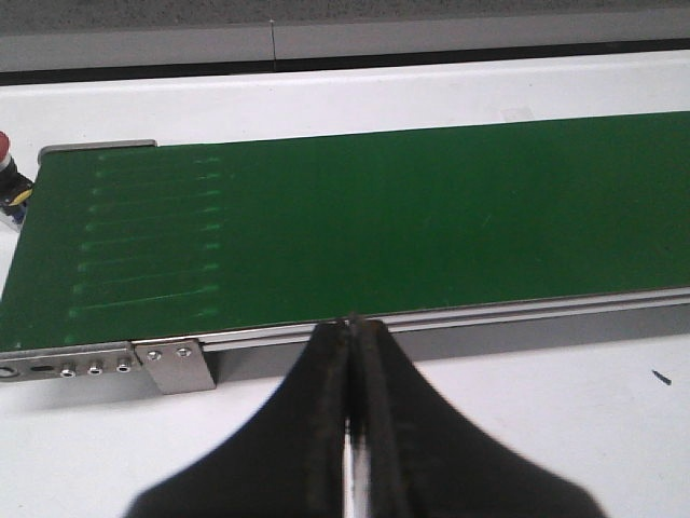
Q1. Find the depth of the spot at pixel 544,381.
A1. Maybe 13.8 inches.

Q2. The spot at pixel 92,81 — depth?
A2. Maybe 20.2 inches.

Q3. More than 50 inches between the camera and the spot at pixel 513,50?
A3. No

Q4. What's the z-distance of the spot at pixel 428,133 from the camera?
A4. Roughly 15.2 inches.

